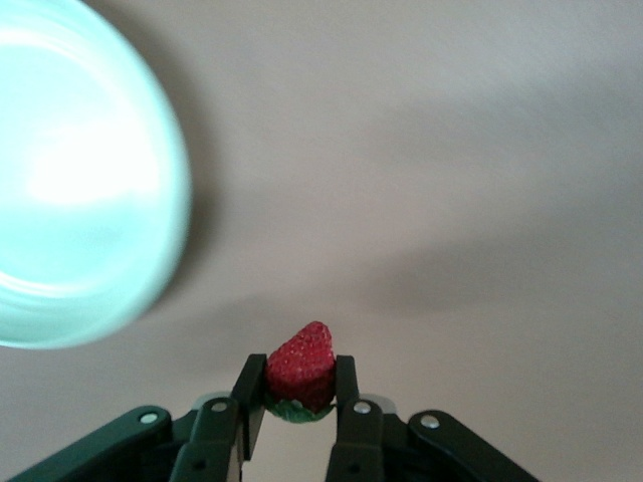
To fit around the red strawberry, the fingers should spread 26mm.
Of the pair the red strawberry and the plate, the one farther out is the plate.
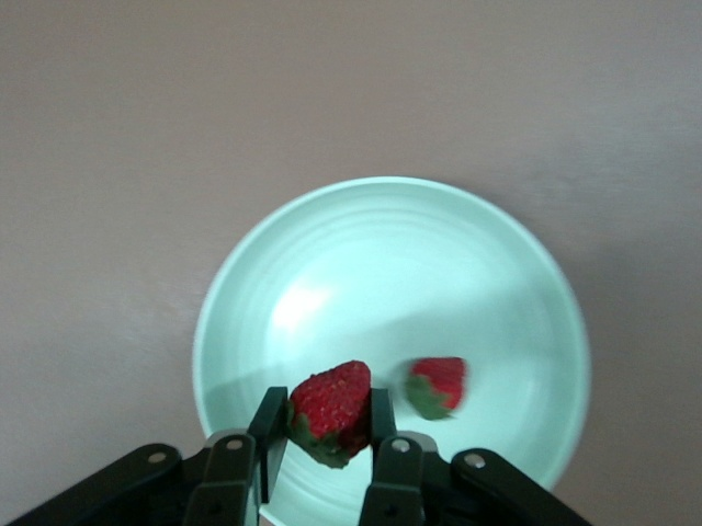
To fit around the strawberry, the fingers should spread 27mm.
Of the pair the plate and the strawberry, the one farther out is the plate.
